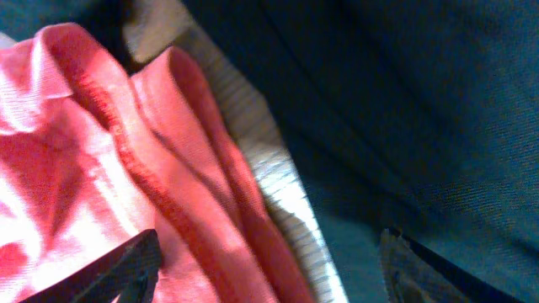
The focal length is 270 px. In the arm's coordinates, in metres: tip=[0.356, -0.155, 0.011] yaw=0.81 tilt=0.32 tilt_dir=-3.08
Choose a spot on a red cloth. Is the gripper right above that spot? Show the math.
Red cloth: at (122, 162)
Where the gripper would land: (277, 225)
Offset right in the picture ≈ -0.056 m
Offset up in the picture ≈ 0.028 m
Picture right, in the arm's axes = (cos(yaw), sin(yaw)) = (cos(0.81), sin(0.81)) = (0.689, 0.724)
Picture up, in the arm's axes = (-sin(yaw), cos(yaw)) = (-0.724, 0.689)
Move = offset right × picture right + offset up × picture up = -0.056 × (0.689, 0.724) + 0.028 × (-0.724, 0.689) = (-0.059, -0.021) m
Goal = tip + move = (0.356, -0.155) + (-0.059, -0.021) = (0.297, -0.176) m
Length of the move = √((-0.059)² + (-0.021)²) = 0.063 m
Lined up (within 0.02 m)? 0.063 ≥ 0.02, so no
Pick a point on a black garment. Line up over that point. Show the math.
Black garment: at (396, 80)
Where the gripper would land: (277, 225)
Offset right in the picture ≈ 0.037 m
Offset up in the picture ≈ 0.058 m
Picture right, in the arm's axes = (cos(yaw), sin(yaw)) = (cos(0.81), sin(0.81)) = (0.689, 0.724)
Picture up, in the arm's axes = (-sin(yaw), cos(yaw)) = (-0.724, 0.689)
Move = offset right × picture right + offset up × picture up = 0.037 × (0.689, 0.724) + 0.058 × (-0.724, 0.689) = (-0.016, 0.067) m
Goal = tip + move = (0.356, -0.155) + (-0.016, 0.067) = (0.340, -0.088) m
Length of the move = √((-0.016)² + 0.067²) = 0.069 m
Lined up before moving (within 0.02 m)? 0.069 ≥ 0.02, so no
